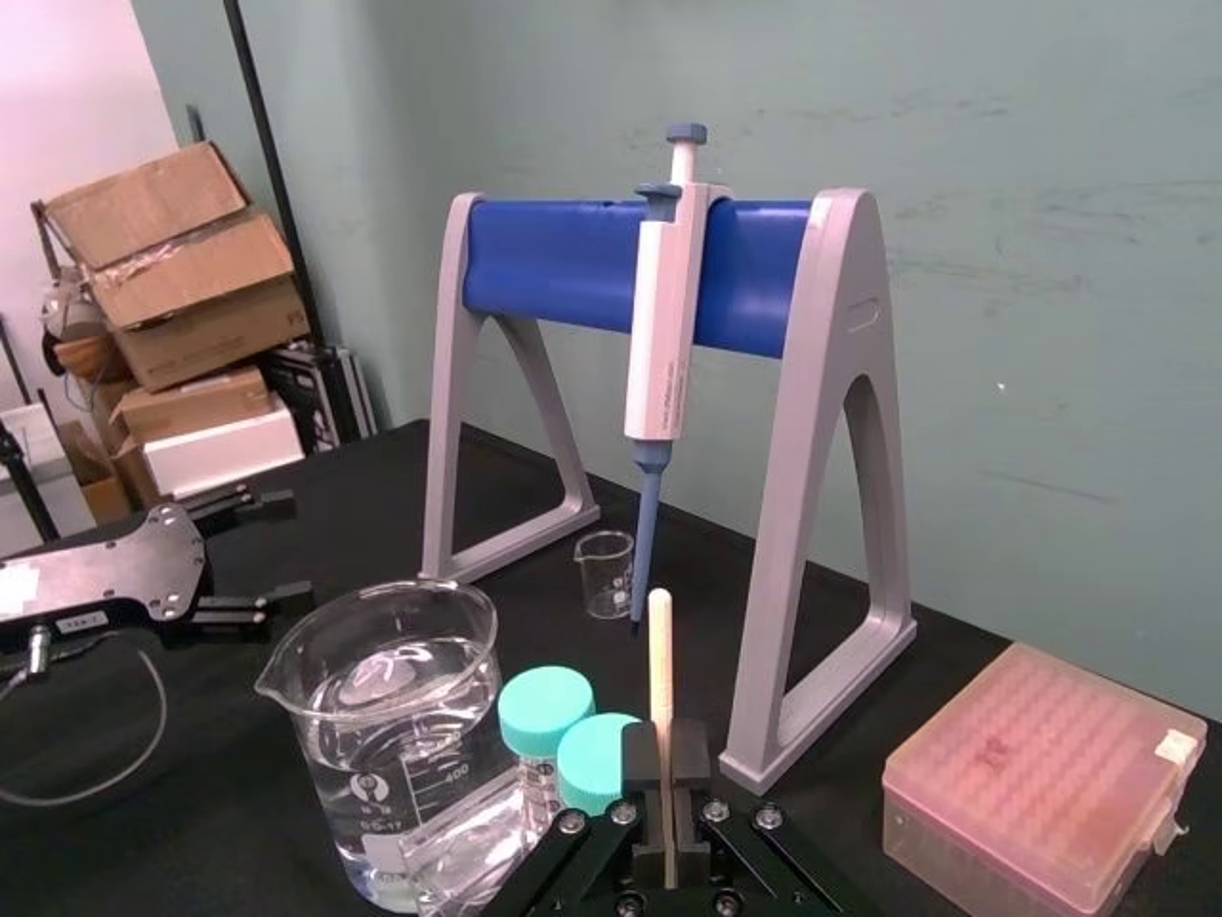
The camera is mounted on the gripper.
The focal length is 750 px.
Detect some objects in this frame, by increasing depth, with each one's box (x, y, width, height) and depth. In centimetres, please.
plastic bottle turquoise cap: [558, 713, 82, 103], 23.8 cm
plastic bottle turquoise cap: [498, 667, 96, 91], 26.2 cm
small glass beaker: [256, 581, 260, 332], 31.4 cm
blue gray pipette stand: [422, 189, 493, 604], 31.6 cm
blue white pipette: [624, 124, 98, 510], 34.0 cm
small glass beaker: [575, 531, 59, 88], 49.5 cm
white box: [0, 405, 95, 153], 113.2 cm
cardboard box: [46, 143, 263, 249], 162.4 cm
white box: [145, 399, 159, 100], 163.4 cm
cardboard box: [113, 367, 158, 78], 166.3 cm
cardboard box: [111, 437, 55, 71], 167.6 cm
cardboard box: [59, 420, 73, 105], 195.4 cm

